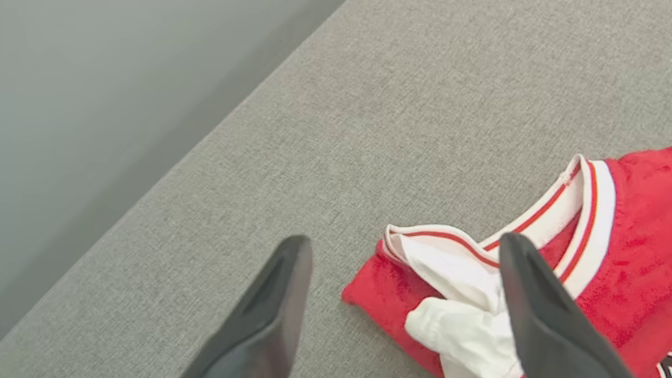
Prompt: The bunched white sleeve @ (465, 338): less than 0.095 m from camera? Return a boolean.
Response: False

Prompt: How far from the surface at (280, 14) is the bunched white sleeve @ (465, 338)?
Response: 0.490 m.

Prompt: Check which of the surface at (619, 152) and the surface at (122, 25) is farther from the camera.
Response: The surface at (122, 25).

Prompt: The surface at (280, 14) and the surface at (626, 79): which one is nearer to the camera?
Response: The surface at (626, 79).

